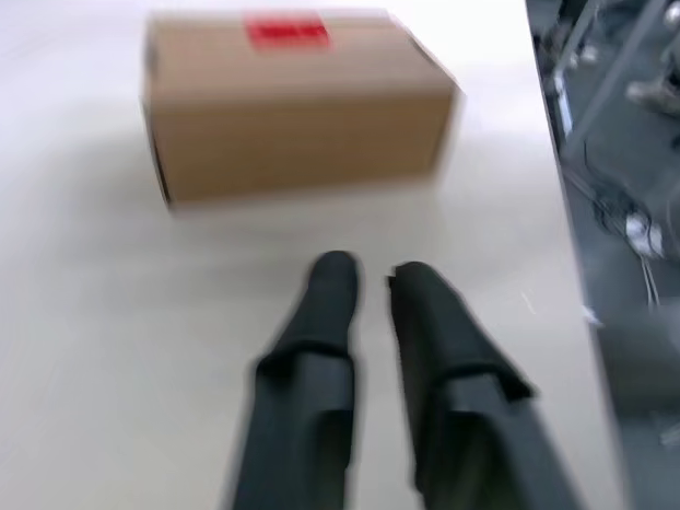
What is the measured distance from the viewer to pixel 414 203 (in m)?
0.232

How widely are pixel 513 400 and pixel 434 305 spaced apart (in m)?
0.020

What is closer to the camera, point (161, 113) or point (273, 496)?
point (273, 496)

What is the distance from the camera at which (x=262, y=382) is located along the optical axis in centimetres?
6.9

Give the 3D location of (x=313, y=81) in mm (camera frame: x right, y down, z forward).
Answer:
(-12, -79, 195)

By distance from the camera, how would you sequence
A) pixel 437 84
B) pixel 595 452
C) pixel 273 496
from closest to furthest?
pixel 273 496 → pixel 595 452 → pixel 437 84

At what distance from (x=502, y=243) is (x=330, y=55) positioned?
129 mm

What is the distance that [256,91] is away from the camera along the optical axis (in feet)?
0.609

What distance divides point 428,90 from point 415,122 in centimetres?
1.6

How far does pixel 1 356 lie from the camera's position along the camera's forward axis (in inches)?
6.26

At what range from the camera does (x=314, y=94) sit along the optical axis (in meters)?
0.189

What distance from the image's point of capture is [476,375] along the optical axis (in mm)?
68

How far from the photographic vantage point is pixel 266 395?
0.220 ft

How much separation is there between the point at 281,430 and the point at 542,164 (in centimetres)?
25.9

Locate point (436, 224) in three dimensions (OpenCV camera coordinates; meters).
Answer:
(0.050, -0.016, 0.222)

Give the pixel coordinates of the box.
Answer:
[293,111]

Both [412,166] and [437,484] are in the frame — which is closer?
[437,484]

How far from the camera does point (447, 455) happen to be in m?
0.067
